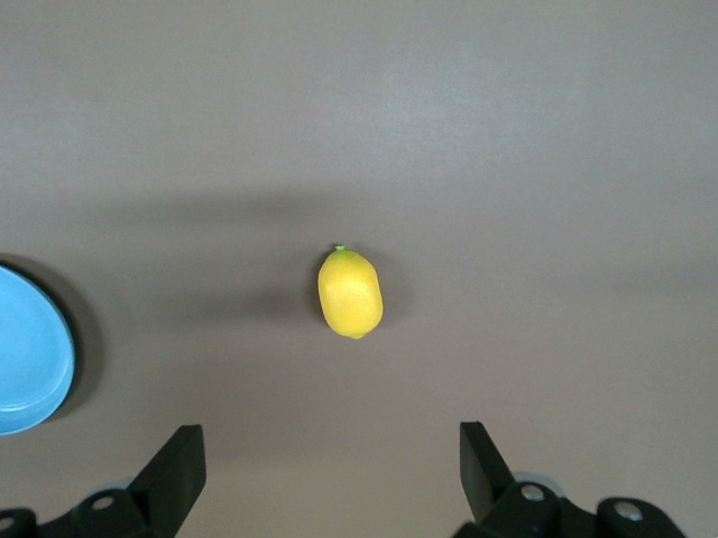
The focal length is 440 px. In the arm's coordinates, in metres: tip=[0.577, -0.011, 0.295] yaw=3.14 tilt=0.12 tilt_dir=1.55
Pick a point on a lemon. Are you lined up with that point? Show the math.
Lemon: at (350, 294)
Where the gripper would land: (347, 271)
Error right in the picture ≈ 0.003 m
Error up in the picture ≈ -0.020 m
Picture right, in the arm's axes = (cos(yaw), sin(yaw)) = (cos(3.14), sin(3.14)) = (-1.000, 0.002)
Picture up, in the arm's axes = (-sin(yaw), cos(yaw)) = (-0.002, -1.000)
Move = error right · picture right + error up · picture up = 0.003 · (-1.000, 0.002) + (-0.020) · (-0.002, -1.000) = (-0.003, 0.020) m
New position = tip + move = (0.577, -0.011) + (-0.003, 0.020) = (0.574, 0.009) m
Distance to move = √((-0.003)² + 0.020²) = 0.02022 m
Lined up (within 0.02 m)? 0.02022 ≥ 0.02, so no
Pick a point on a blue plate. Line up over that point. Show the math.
Blue plate: at (36, 339)
Where the gripper would land: (347, 271)
Error right in the picture ≈ -0.335 m
Error up in the picture ≈ -0.078 m
Picture right, in the arm's axes = (cos(yaw), sin(yaw)) = (cos(3.14), sin(3.14)) = (-1.000, 0.002)
Picture up, in the arm's axes = (-sin(yaw), cos(yaw)) = (-0.002, -1.000)
Move = error right · picture right + error up · picture up = -0.335 · (-1.000, 0.002) + (-0.078) · (-0.002, -1.000) = (0.335, 0.077) m
New position = tip + move = (0.577, -0.011) + (0.335, 0.077) = (0.912, 0.066) m
Distance to move = √(0.335² + 0.077²) = 0.344 m
Lined up already (within 0.02 m)? 0.344 ≥ 0.02, so no
